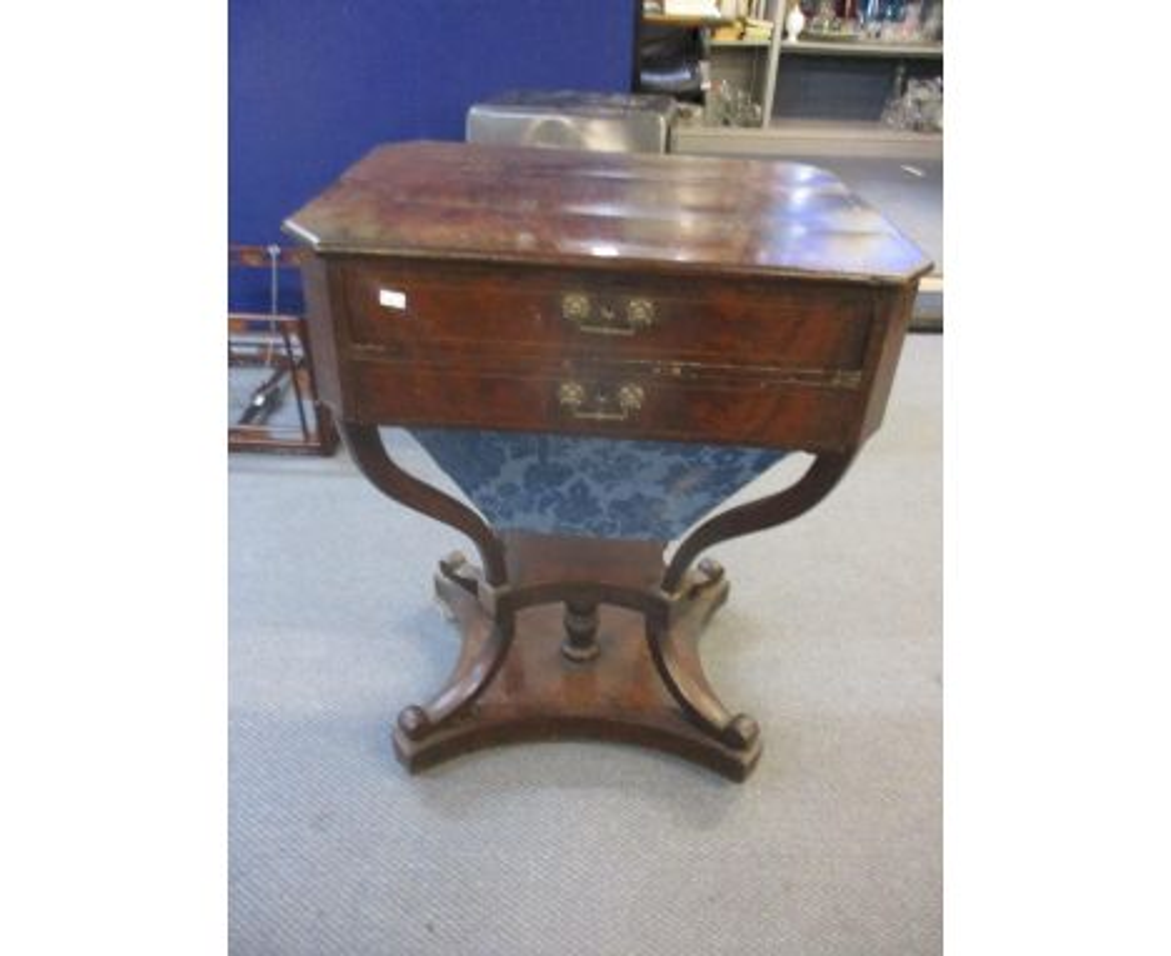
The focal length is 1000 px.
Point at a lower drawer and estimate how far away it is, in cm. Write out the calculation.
Pixel: (611, 406)
Edge pixels: (351, 391), (856, 416)
Apparent span = √((856 - 351)² + (416 - 391)²) = 506 px
True span ≈ 46.1 cm
Depth = focal length × true span / apparent span = 1000 × 46.1 / 506 = 91.1 cm
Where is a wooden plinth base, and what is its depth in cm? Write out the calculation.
Pixel: (579, 659)
Edge pixels: (461, 656), (699, 664)
Apparent span = √((699 - 461)² + (664 - 656)²) = 238 px
True span ≈ 30.1 cm
Depth = focal length × true span / apparent span = 1000 × 30.1 / 238 = 126.5 cm
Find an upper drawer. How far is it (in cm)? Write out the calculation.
Pixel: (604, 314)
Edge pixels: (344, 299), (869, 329)
Apparent span = √((869 - 344)² + (329 - 299)²) = 526 px
True span ≈ 46.0 cm
Depth = focal length × true span / apparent span = 1000 × 46.0 / 526 = 87.5 cm
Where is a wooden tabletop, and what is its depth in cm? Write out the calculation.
Pixel: (606, 213)
Edge pixels: (296, 213), (927, 259)
Apparent span = √((927 - 296)² + (259 - 213)²) = 633 px
True span ≈ 59.7 cm
Depth = focal length × true span / apparent span = 1000 × 59.7 / 633 = 94.3 cm
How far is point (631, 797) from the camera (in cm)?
120.9
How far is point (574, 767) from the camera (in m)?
1.25
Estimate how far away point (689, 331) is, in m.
0.87
